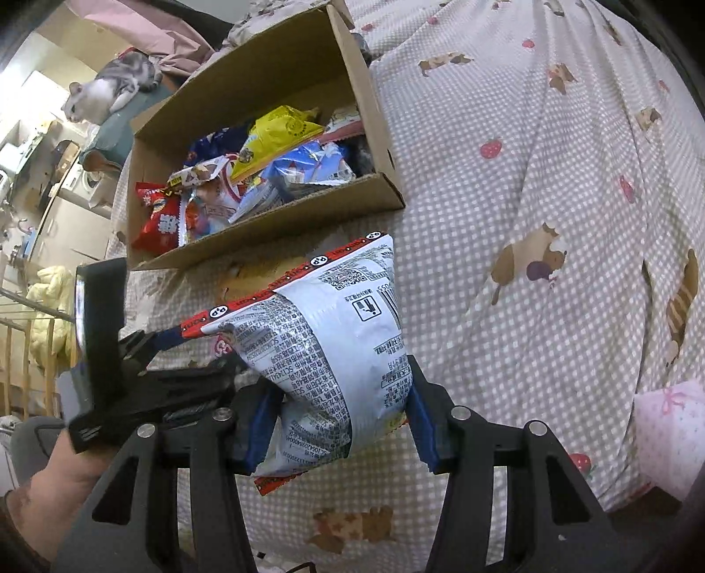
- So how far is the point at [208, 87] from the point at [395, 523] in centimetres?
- It comes to 41.6 cm.
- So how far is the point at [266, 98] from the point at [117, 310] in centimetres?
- It comes to 27.7 cm.
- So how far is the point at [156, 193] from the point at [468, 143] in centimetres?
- It comes to 31.8 cm.
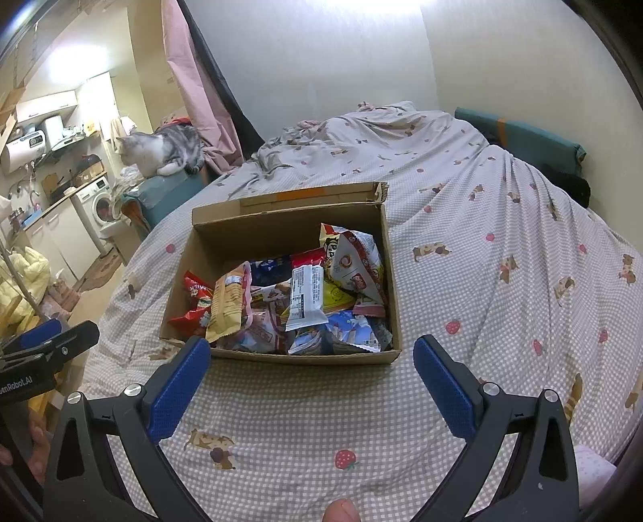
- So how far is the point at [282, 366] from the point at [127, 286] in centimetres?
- It comes to 40.0 cm.
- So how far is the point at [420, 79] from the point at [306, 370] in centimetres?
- It comes to 190.2 cm.
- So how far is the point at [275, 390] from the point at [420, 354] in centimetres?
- It comes to 22.4 cm.
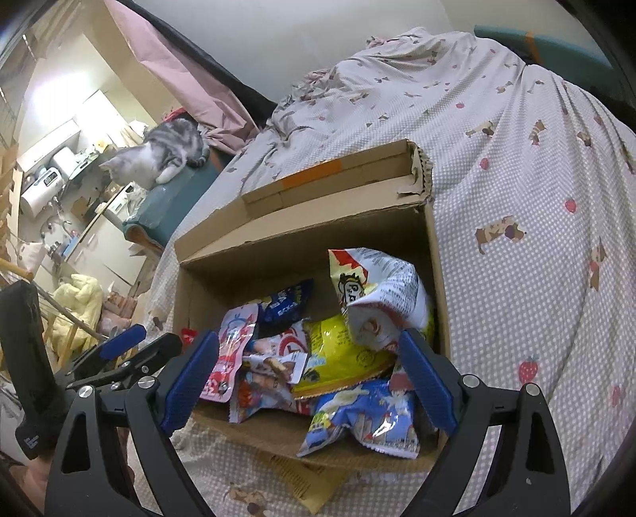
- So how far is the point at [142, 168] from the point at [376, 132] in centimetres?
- It comes to 59.8 cm.
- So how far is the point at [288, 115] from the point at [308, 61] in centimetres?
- It comes to 57.0 cm.
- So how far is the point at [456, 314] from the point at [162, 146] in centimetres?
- It comes to 75.1 cm.
